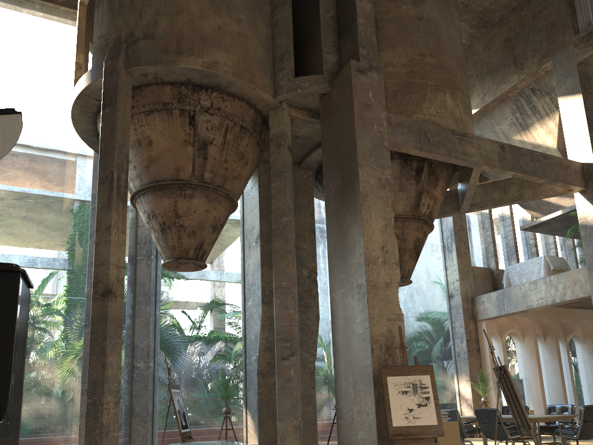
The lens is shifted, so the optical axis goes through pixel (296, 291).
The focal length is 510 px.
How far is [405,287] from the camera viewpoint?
58.6 metres

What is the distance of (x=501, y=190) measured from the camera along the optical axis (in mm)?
12553

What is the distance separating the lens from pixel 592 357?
16950mm

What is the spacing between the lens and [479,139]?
1048 cm

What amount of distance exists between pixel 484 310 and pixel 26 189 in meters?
40.4

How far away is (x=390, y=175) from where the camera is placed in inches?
316

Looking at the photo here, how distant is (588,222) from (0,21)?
26.4 metres

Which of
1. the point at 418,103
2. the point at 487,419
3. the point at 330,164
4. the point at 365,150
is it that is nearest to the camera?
the point at 365,150

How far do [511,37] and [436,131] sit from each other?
6436 millimetres

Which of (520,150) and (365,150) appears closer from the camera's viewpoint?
(365,150)

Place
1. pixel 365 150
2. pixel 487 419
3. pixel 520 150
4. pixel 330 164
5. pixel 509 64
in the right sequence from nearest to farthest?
pixel 365 150 < pixel 330 164 < pixel 487 419 < pixel 520 150 < pixel 509 64

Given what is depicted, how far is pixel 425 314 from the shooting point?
53.3m

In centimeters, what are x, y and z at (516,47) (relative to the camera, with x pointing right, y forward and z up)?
(600, 1385, 663)

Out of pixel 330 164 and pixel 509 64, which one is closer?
pixel 330 164

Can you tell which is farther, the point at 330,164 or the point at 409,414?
the point at 330,164

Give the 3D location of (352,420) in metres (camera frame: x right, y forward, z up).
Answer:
(0.82, 7.51, -1.91)

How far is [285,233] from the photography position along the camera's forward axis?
342 inches

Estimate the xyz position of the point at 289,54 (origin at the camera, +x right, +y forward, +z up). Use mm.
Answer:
(-117, 8976, 4171)

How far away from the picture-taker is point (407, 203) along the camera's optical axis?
10.8 m

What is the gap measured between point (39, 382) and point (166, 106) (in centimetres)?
3690

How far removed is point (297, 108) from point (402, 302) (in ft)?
164

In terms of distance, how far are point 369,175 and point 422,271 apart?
177 ft

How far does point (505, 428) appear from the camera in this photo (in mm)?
9132
